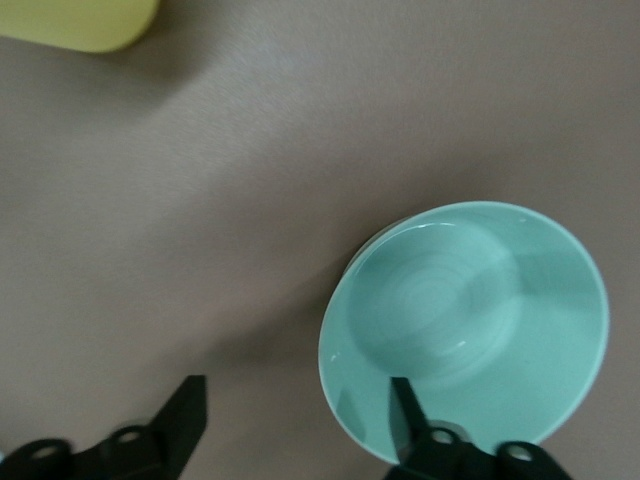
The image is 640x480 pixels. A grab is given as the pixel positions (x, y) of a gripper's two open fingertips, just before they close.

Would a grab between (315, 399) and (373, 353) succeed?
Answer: Yes

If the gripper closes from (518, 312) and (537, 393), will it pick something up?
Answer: No

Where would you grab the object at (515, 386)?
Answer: [[479, 301], [611, 311]]

